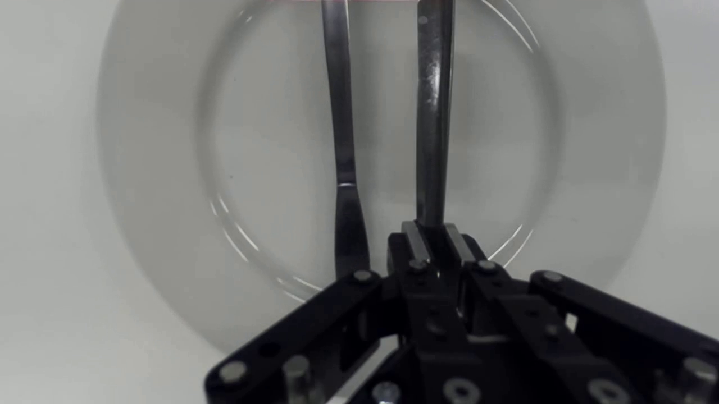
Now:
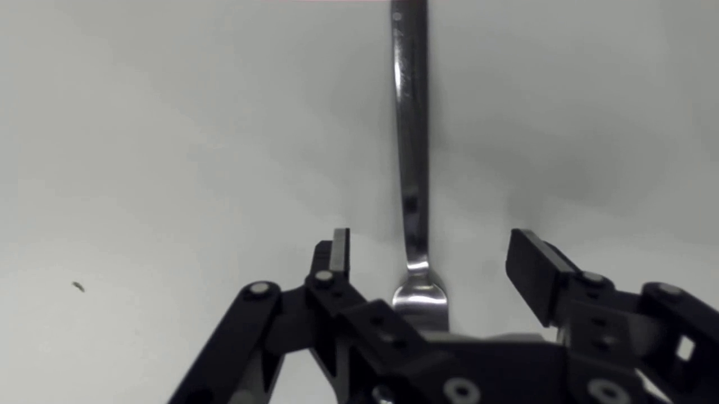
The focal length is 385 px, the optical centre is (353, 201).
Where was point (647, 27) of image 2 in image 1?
[100, 273]
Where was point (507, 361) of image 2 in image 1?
on the gripper
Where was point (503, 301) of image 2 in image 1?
out of view
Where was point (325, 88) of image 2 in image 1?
out of view
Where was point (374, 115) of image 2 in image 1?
out of view
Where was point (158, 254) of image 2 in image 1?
out of view
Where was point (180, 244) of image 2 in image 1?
out of view
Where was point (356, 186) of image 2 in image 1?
out of view
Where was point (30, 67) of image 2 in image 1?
out of view
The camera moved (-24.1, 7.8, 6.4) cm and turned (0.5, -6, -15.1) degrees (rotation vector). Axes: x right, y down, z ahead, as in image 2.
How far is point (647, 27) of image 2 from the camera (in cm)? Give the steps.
In image 1: (100, 273)
Lens distortion: small
Corrected for the turn = (100, 273) rotated by (-0.5, 6, 15.1) degrees = (144, 213)
Disparity in x = 144 - 647 = -503 px
Pixels from centre = 144 - 353 = -209 px
Depth = (focal length * move right - pixels from centre * move ahead) / disparity = (385 * (-24.1) - (-209) * 6.4) / (-503) = (-9278.5 - (-1337.6)) / (-503) = -7940.9 / (-503) = 15.8 cm
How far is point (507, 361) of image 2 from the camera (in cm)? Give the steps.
In image 1: it moves with the camera, so can't triangulate
Depth by eye ~ 8.4 cm
